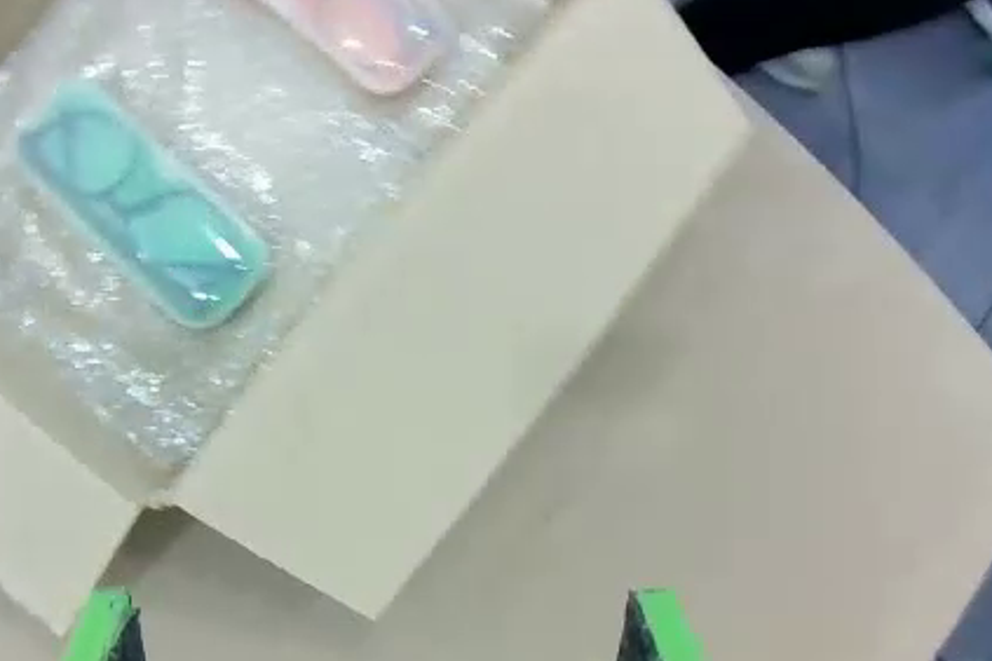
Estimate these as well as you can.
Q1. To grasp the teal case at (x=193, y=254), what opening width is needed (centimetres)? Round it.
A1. about 6 cm

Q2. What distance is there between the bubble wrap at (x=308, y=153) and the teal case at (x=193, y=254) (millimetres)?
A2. about 84 mm

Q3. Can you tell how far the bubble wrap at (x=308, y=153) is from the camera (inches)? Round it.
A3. about 17 in

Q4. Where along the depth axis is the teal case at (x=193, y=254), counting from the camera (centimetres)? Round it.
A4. about 42 cm

